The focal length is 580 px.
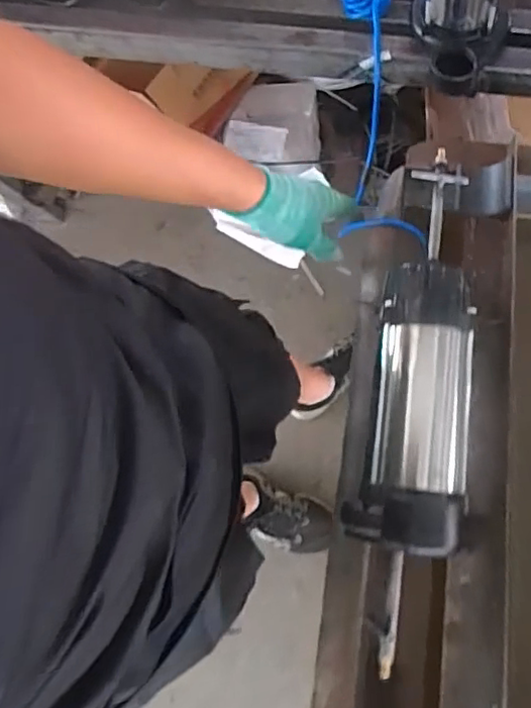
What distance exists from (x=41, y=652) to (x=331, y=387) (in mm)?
938

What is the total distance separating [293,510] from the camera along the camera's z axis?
4.242 ft

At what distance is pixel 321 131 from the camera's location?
4.580 ft

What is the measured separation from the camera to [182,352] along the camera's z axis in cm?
50.8

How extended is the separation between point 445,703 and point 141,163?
51.1 centimetres

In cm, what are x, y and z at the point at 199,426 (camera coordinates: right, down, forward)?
(-4.2, 4.5, 48.0)

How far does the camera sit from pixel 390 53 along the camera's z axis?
0.63 m

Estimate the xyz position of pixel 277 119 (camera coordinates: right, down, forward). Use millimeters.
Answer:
(31, -578, 1344)

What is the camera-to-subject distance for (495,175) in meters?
0.57

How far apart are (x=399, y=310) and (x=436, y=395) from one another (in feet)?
0.26

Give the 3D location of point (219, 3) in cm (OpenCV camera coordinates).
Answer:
(-6.0, -46.3, 70.9)

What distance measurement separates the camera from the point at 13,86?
1.245ft

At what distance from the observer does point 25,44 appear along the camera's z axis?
379 mm

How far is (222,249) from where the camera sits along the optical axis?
1482 millimetres

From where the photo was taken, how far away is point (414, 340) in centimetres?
49.7

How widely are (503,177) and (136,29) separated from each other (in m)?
0.50

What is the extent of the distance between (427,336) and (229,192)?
0.21m
